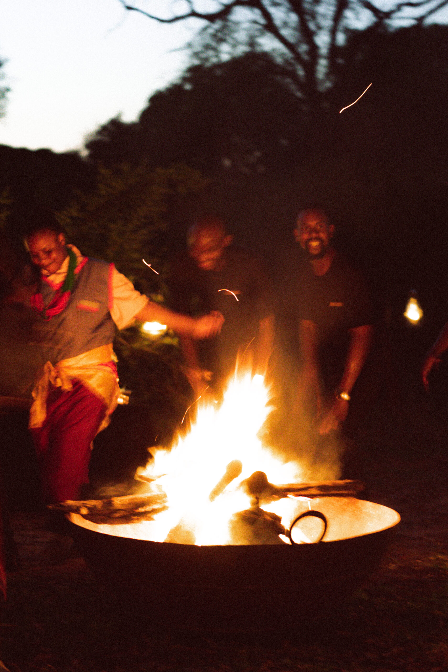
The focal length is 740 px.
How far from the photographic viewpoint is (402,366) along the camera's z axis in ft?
38.4

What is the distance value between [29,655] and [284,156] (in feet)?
37.2

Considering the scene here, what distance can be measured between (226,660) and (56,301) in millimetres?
1807

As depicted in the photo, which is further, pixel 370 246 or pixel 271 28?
pixel 271 28

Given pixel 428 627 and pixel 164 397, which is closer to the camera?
pixel 428 627

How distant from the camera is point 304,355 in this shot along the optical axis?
463 cm

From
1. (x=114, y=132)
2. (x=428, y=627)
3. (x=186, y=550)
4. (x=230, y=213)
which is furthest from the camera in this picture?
(x=114, y=132)

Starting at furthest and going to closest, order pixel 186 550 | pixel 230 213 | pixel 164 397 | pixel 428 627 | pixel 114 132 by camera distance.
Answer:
1. pixel 114 132
2. pixel 230 213
3. pixel 164 397
4. pixel 428 627
5. pixel 186 550

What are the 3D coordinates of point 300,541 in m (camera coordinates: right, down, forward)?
(0.32, 0.86, 3.08)

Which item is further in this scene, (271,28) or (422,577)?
(271,28)

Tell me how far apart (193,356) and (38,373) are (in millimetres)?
1171

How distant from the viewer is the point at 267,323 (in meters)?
4.50

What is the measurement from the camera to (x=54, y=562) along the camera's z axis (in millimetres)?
3742

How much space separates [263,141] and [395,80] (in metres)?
2.61

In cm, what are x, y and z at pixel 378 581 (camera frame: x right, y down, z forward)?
(84, 133, 400)

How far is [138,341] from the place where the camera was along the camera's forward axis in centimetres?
668

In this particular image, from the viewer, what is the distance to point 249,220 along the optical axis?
10.6 m

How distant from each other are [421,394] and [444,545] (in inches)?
270

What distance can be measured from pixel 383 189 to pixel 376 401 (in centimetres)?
312

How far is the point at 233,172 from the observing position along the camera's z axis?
13047 millimetres

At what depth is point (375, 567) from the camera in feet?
10.2

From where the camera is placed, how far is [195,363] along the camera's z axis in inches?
180

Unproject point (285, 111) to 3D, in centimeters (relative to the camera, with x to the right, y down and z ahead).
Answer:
(113, -410, 1347)
